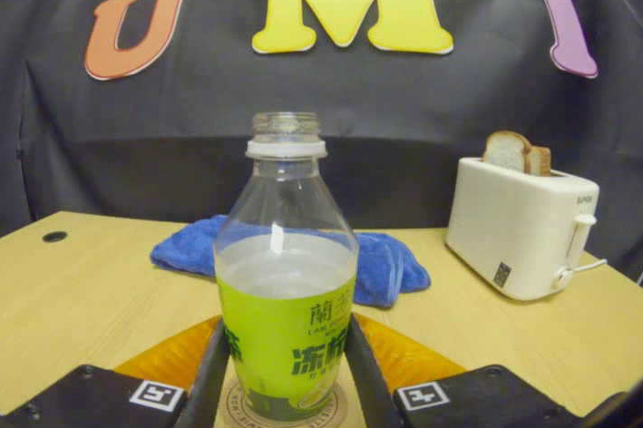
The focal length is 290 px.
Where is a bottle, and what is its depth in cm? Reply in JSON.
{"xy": [287, 241], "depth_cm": 10.0}
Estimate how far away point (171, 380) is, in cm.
7.4
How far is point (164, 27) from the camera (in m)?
0.455
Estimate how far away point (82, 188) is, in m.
0.570
